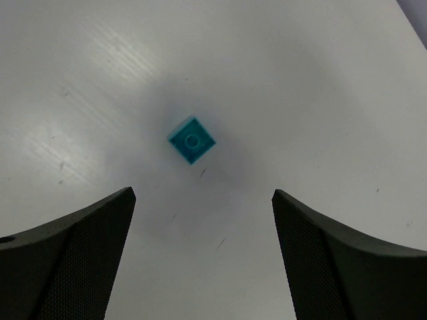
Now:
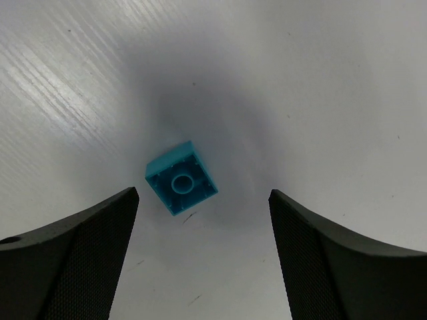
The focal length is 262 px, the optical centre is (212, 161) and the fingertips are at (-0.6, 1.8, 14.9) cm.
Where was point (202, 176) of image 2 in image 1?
[204, 134]
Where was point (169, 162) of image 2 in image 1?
[181, 129]
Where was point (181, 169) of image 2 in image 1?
[190, 130]
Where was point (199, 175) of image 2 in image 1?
[203, 134]
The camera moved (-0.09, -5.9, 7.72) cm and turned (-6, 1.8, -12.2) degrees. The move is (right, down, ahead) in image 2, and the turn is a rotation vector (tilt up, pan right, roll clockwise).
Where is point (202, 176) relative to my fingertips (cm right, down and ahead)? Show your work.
Same point in image 1: (204, 134)
Lens distortion: small
With the camera's turn undone = (204, 134) rotated by (6, -1.8, 12.2) degrees = (205, 104)
Disparity in y = 104 - 176 = -72 px
Pixels from centre = 104 - 161 = -57 px
Depth = (focal length * move down - pixels from centre * move ahead) / disparity = (262 * (-5.9) - (-57) * 7.72) / (-72) = (-1545.8 - (-440.04)) / (-72) = -1105.76 / (-72) = 15.4 cm
Right of the camera = (x - centre x) * depth / focal length = (202 - 212) * 15.4 / 262 = -0.6 cm
Down from the camera = (y - centre y) * depth / focal length = (176 - 161) * 15.4 / 262 = 0.9 cm
From the fingertips = (right, down, depth) - fingertips = (-0.6, 0.9, 15.4) - (-0.6, 1.8, 14.9) = (0.0, -0.9, 0.5) cm
Between the fingers? maybe
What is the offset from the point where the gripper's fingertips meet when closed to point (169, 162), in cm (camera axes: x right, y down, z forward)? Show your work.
Same point in image 1: (181, 129)
Lens distortion: small
With the camera's turn undone = (181, 129) rotated by (6, -1.8, 12.2) degrees = (183, 94)
Disparity in y = 94 - 162 = -68 px
Pixels from centre = 94 - 161 = -67 px
Depth = (focal length * move down - pixels from centre * move ahead) / disparity = (262 * (-5.9) - (-67) * 7.72) / (-68) = (-1545.8 - (-517.24)) / (-68) = -1028.56 / (-68) = 15.1 cm
Right of the camera = (x - centre x) * depth / focal length = (169 - 212) * 15.1 / 262 = -2.5 cm
Down from the camera = (y - centre y) * depth / focal length = (162 - 161) * 15.1 / 262 = 0.1 cm
From the fingertips = (right, down, depth) - fingertips = (-2.5, 0.1, 15.1) - (-0.6, 1.8, 14.9) = (-1.9, -1.7, 0.2) cm
Between the fingers? maybe
